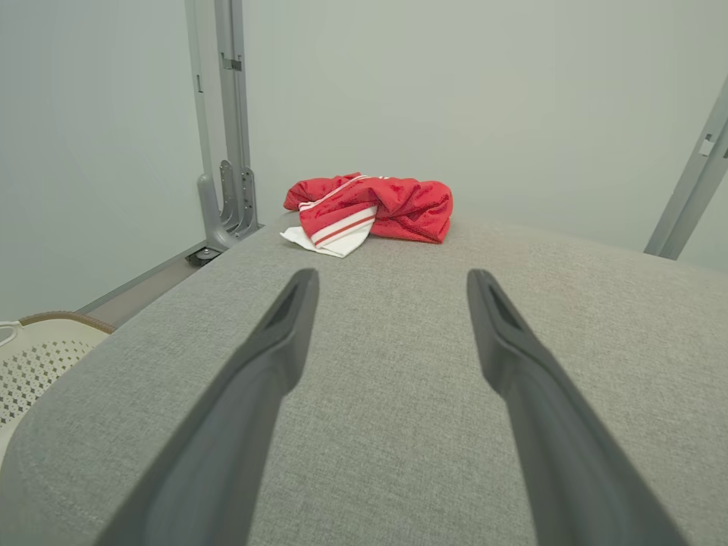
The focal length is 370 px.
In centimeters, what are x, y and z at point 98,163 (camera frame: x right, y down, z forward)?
(-42.9, -17.7, 60.1)

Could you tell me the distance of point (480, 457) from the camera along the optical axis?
8.48 inches

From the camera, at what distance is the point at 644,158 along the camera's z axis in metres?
0.621

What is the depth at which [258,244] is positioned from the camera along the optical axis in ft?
1.298

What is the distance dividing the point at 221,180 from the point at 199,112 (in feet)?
0.531

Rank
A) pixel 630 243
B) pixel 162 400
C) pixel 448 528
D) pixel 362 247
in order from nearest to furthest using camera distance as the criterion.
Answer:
1. pixel 448 528
2. pixel 162 400
3. pixel 362 247
4. pixel 630 243

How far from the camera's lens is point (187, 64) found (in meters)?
0.694

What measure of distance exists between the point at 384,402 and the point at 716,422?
9.13 inches

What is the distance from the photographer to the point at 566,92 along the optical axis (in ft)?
2.019

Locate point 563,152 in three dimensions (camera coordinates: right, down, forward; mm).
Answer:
(372, -225, 661)

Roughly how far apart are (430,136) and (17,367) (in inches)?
29.76

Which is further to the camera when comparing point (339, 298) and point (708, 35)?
point (708, 35)

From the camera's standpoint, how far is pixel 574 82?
604mm

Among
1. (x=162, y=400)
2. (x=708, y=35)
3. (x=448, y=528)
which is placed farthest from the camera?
(x=708, y=35)

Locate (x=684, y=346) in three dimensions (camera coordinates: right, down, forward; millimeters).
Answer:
(274, 63, 298)

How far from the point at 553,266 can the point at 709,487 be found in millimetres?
227

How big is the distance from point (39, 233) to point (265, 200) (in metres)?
0.469

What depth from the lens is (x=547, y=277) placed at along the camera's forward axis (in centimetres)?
36.5

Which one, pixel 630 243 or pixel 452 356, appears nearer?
pixel 452 356

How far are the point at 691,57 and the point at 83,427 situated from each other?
870 mm

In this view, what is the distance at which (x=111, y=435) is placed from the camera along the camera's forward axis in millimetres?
216

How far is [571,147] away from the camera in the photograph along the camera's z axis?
2.141 ft

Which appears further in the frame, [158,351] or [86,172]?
[86,172]
